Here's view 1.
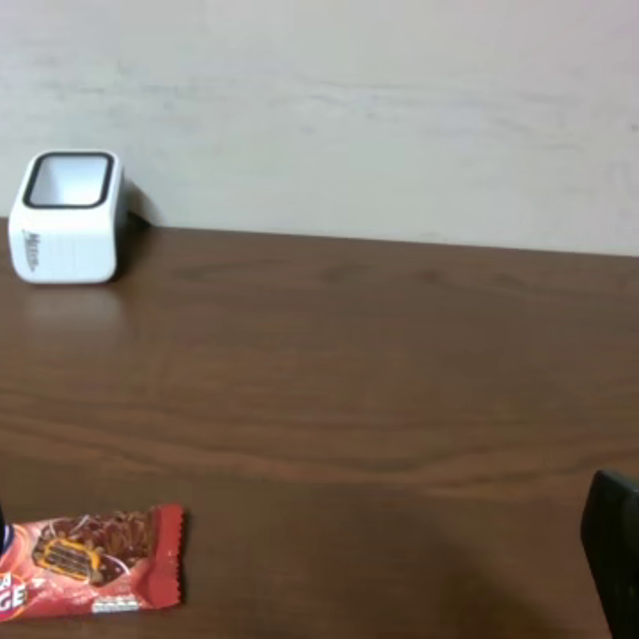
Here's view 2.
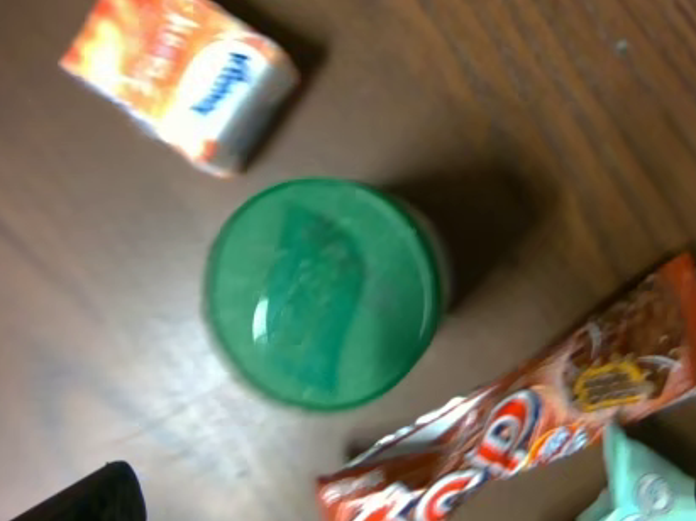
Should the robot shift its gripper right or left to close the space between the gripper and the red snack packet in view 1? Left.
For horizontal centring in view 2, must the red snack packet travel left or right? Left.
